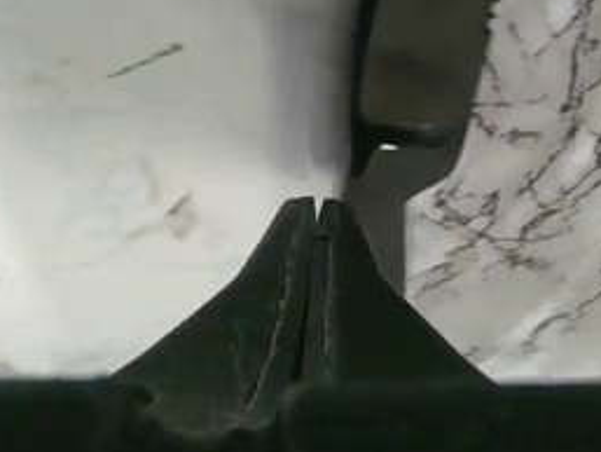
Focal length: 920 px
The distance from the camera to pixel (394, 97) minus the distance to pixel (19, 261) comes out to -4cm.
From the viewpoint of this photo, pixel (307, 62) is 14cm away.
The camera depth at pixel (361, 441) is 3cm.
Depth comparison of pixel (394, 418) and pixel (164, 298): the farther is pixel (164, 298).
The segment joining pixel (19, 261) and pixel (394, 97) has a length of 8cm.
